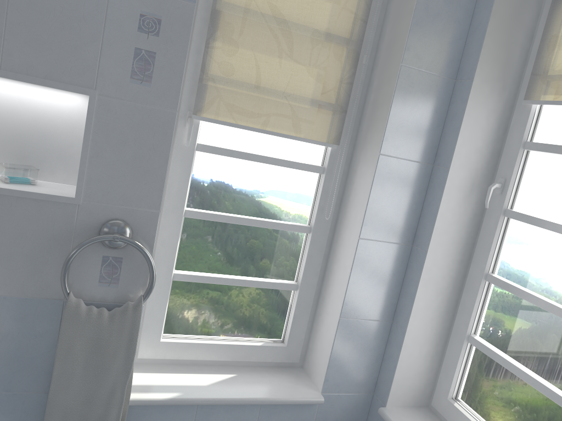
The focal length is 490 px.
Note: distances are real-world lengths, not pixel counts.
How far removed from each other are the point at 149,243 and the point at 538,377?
136 centimetres

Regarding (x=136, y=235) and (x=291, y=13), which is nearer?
(x=136, y=235)

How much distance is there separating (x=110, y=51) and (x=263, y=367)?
140 centimetres

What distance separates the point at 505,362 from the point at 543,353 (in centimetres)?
16

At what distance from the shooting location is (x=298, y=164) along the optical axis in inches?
76.8

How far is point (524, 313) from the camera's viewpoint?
5.52 ft

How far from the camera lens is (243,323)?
2.04m

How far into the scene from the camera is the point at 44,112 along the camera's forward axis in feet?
5.27

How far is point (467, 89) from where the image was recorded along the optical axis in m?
1.80

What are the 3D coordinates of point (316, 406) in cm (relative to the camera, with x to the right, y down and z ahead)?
(15, 81, 200)

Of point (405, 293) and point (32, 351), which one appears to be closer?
point (32, 351)

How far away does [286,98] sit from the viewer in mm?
1845

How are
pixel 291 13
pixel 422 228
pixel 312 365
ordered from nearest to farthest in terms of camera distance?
1. pixel 291 13
2. pixel 422 228
3. pixel 312 365

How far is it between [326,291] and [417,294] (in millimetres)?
378

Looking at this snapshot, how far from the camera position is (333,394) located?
6.61 feet

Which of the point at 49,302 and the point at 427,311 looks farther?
the point at 427,311

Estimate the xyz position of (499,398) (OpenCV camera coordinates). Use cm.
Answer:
(78, 67, 174)

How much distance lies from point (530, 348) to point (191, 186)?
1.32 metres

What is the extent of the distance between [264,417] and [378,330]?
578 mm

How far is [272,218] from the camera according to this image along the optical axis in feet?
6.47

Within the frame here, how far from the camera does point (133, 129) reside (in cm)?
153

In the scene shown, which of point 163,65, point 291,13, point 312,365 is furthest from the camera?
point 312,365

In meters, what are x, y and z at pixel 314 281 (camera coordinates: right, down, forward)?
(0.14, 0.30, 2.08)
